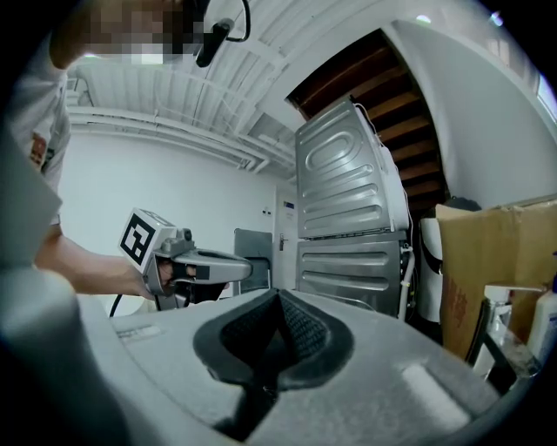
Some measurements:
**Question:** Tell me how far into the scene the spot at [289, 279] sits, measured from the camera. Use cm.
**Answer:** 252.6 centimetres

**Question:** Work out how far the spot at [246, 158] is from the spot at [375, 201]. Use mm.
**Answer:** 2166 millimetres

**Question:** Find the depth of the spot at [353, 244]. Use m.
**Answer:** 0.500 metres

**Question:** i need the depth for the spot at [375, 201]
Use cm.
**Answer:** 45.4 centimetres

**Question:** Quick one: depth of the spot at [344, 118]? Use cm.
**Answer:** 59.5 centimetres

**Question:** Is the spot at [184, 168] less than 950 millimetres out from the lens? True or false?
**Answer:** false

